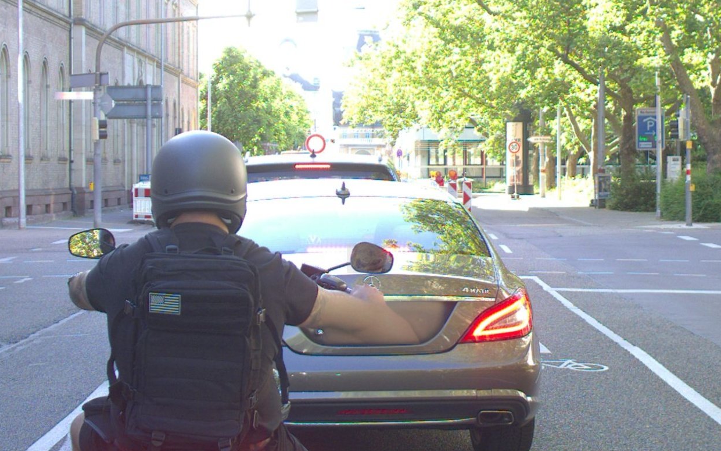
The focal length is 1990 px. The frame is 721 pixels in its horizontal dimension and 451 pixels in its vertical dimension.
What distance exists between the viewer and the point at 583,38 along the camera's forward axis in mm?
69513

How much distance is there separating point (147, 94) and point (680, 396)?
5251 centimetres

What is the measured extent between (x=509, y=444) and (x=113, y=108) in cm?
5472

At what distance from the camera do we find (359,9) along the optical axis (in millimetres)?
51992

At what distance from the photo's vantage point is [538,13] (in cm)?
6957

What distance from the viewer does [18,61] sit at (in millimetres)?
50564

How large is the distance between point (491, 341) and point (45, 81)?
45636 mm

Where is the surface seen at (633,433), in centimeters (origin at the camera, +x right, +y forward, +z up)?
(157, 1143, -119)

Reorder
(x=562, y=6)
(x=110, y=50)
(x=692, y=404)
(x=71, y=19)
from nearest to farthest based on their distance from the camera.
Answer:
(x=692, y=404) → (x=71, y=19) → (x=110, y=50) → (x=562, y=6)

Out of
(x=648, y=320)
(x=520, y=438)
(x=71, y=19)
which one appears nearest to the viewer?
(x=520, y=438)

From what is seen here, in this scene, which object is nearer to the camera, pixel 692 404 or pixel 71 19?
pixel 692 404

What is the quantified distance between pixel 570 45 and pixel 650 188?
5880mm

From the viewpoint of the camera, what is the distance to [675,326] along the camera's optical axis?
63.2ft

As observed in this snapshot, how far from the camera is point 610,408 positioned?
41.4 feet

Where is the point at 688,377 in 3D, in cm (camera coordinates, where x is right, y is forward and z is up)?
(240, 1458, -110)

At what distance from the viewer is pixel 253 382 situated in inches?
194

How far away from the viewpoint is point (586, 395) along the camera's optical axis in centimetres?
1334

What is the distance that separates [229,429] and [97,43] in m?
56.7

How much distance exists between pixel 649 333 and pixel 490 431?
942cm

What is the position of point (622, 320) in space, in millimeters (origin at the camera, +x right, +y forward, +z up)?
(2620, 19877, -945)

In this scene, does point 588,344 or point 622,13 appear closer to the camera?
point 588,344

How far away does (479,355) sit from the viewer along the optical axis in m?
9.24

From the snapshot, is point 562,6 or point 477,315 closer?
point 477,315
